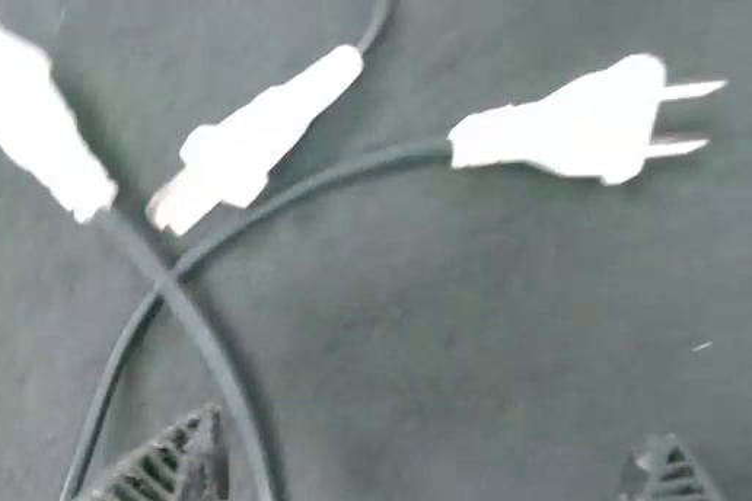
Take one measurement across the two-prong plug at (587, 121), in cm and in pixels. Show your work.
Actual span ≈ 2.6 cm
Edges: (573, 81), (611, 185)
Span in the image = √((611 − 573)² + (185 − 81)²) = 111 px
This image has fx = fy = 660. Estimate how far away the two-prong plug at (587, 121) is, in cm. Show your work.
Depth = focal length × actual span / span in the image = 660 × 2.6 / 111 = 15.5 cm
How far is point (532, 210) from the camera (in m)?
0.161
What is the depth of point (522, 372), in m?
0.158
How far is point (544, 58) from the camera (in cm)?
16.3
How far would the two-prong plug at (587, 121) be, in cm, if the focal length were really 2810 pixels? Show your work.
Depth = focal length × actual span / span in the image = 2810 × 2.6 / 111 = 65.8 cm
